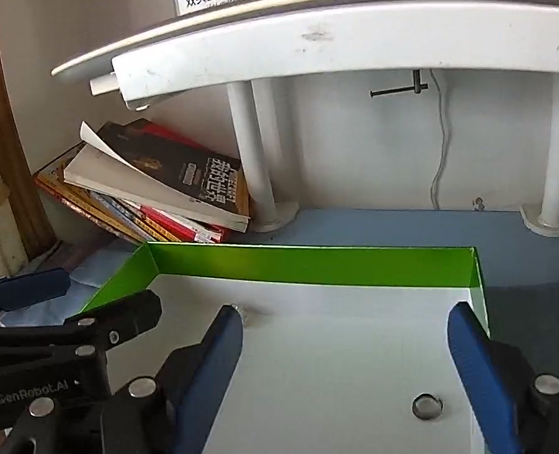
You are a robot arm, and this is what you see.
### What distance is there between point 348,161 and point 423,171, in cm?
around 9.5 cm

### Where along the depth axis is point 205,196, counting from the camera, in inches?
around 16.8 in

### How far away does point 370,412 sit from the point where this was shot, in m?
around 0.222 m

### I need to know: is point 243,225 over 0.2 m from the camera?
yes

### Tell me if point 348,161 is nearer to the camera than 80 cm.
yes

